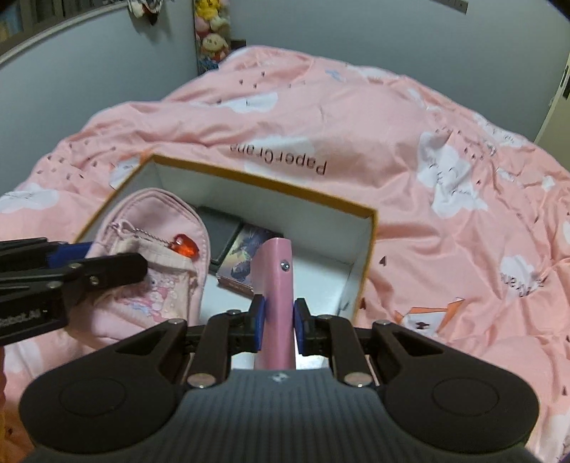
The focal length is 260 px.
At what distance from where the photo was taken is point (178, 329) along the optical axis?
83 mm

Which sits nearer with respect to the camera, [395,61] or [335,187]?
[335,187]

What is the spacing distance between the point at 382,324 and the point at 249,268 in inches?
9.95

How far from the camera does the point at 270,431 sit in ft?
0.133

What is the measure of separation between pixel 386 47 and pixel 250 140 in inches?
61.65

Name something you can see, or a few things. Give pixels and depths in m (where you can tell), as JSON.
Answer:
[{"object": "dark flat case", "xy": [223, 237], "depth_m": 0.343}, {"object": "pink pouch", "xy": [157, 249], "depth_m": 0.164}, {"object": "open box", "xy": [264, 185], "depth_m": 0.298}, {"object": "slim pink case", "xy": [279, 285], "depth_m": 0.138}, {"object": "bed", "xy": [445, 249], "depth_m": 0.363}, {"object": "picture-printed card box", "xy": [246, 264]}]

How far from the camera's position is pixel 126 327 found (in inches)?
5.29

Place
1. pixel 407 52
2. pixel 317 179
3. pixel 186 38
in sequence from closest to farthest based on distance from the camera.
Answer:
pixel 317 179 < pixel 407 52 < pixel 186 38

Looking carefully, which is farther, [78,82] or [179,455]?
[78,82]

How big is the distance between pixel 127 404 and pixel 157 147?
467 mm

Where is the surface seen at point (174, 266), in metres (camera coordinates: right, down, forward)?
(-0.071, 0.018, 0.169)

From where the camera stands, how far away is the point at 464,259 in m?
0.352

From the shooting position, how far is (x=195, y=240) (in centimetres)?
19.3

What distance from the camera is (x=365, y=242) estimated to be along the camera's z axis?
281mm

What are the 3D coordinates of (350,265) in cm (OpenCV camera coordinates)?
(9.3, 3.4, 34.9)

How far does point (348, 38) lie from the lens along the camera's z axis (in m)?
1.369

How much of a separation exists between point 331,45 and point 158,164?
1740mm

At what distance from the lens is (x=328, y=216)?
0.298 metres
